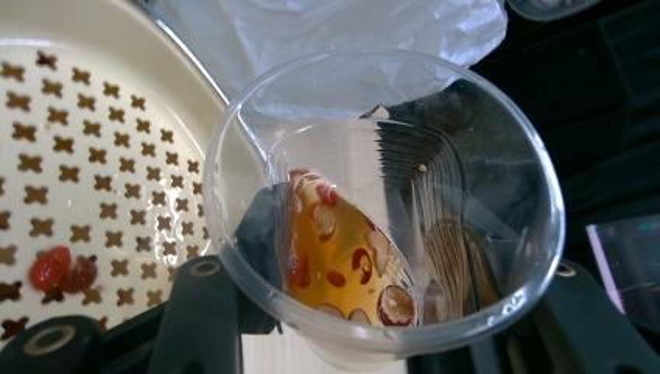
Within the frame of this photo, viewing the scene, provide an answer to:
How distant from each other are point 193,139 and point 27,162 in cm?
6.5

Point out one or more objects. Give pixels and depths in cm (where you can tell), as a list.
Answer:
- clear plastic cup (467, 234)
- perforated strainer insert (94, 156): 13.0 cm

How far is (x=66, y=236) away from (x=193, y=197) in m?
0.05

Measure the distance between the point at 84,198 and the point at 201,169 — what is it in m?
0.05

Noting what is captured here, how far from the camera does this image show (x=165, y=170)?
0.15 meters

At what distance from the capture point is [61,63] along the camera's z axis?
0.425 ft

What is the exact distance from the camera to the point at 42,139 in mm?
119

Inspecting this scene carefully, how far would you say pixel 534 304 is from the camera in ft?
0.21

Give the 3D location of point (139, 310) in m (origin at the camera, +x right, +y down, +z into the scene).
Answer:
(-0.073, 0.047, 0.129)

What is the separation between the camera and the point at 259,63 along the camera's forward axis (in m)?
0.22

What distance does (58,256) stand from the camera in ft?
0.37

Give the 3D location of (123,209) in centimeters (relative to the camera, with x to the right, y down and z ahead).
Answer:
(-8.2, 0.9, 13.4)

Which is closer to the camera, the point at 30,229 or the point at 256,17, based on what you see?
the point at 30,229

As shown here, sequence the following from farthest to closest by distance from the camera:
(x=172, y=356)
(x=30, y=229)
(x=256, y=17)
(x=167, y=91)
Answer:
(x=256, y=17)
(x=167, y=91)
(x=30, y=229)
(x=172, y=356)

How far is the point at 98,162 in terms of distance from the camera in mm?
131

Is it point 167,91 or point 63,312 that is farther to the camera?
point 167,91

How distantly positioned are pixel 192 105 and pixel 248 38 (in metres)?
0.07

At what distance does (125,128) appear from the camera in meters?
0.14
